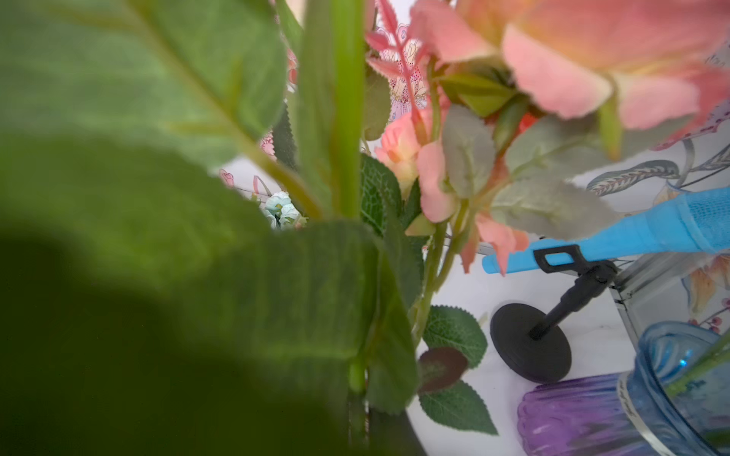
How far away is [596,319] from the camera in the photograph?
1.438ft

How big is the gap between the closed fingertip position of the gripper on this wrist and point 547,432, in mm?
366

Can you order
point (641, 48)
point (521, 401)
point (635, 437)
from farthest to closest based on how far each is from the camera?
point (521, 401)
point (635, 437)
point (641, 48)

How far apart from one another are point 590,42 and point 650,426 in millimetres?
303

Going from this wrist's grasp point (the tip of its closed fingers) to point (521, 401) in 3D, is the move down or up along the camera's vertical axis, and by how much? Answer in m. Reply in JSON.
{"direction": "down", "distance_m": 0.191}

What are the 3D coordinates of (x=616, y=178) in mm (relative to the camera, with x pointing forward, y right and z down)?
(404, 413, -58)

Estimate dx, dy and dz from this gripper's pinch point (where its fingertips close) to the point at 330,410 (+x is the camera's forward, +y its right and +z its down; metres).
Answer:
(-0.042, -0.006, -0.013)

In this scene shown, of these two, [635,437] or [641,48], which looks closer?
[641,48]

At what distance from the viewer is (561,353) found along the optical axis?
1.267 feet

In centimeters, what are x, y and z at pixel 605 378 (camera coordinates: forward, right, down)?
(26.6, 26.0, 15.6)

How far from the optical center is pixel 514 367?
0.383m

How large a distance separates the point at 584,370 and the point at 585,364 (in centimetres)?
1.0

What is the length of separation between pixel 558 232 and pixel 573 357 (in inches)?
18.07

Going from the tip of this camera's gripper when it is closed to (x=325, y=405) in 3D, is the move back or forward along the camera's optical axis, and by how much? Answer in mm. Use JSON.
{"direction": "back", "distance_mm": 43}

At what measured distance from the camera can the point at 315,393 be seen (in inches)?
2.05

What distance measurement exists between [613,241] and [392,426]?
32.4cm

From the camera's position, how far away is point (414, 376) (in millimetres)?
62

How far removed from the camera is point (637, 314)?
459 millimetres

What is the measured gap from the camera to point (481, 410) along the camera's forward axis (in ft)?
0.446

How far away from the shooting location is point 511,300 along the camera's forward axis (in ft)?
1.517

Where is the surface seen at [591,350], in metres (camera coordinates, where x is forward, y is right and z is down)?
(0.401, 0.371, 0.195)

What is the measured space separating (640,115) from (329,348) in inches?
3.21

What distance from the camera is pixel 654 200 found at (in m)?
0.408

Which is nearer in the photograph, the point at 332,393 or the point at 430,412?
the point at 332,393

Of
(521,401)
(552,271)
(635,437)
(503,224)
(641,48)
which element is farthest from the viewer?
(521,401)

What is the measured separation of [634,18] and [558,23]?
0.040ft

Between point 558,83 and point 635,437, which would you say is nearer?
point 558,83
